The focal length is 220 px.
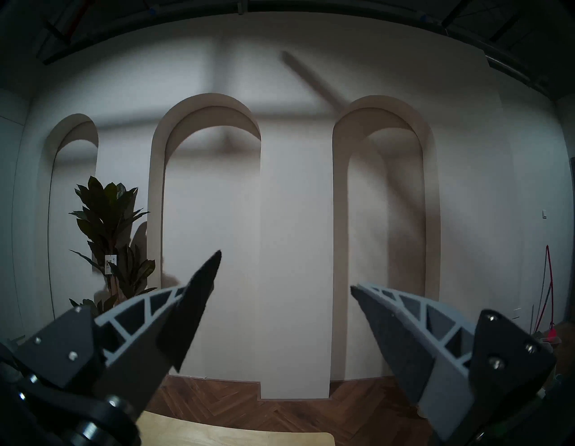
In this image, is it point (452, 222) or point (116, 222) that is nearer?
point (116, 222)

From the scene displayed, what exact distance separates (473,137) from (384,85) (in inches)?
32.79

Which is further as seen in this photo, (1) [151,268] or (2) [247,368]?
(2) [247,368]

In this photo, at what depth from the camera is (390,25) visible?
5.014 feet

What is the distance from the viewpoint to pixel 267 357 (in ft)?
4.671

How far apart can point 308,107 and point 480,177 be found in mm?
1426

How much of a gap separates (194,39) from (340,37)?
3.838 feet

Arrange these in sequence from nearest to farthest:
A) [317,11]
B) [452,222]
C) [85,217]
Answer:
[85,217]
[452,222]
[317,11]

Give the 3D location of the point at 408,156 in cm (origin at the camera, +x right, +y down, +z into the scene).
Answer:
(100.5, -53.2, 167.9)

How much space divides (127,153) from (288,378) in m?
1.985

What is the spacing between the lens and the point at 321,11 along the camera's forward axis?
1558 millimetres

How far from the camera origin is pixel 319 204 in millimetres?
1463

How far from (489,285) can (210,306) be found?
219.4cm

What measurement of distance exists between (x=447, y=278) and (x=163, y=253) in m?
2.136

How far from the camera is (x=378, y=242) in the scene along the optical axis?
5.417ft

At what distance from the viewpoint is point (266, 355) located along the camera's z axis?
1.424 meters

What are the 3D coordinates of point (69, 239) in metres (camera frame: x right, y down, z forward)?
(-1.928, 0.155, 1.634)

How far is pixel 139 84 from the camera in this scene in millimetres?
1497

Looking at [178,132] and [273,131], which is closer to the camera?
[273,131]

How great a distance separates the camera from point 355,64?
4.953 ft

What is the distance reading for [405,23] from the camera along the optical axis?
5.069 ft

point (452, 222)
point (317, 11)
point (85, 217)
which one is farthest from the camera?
point (317, 11)

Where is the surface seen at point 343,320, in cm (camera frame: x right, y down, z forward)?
(45.3, 75.3, 162.6)
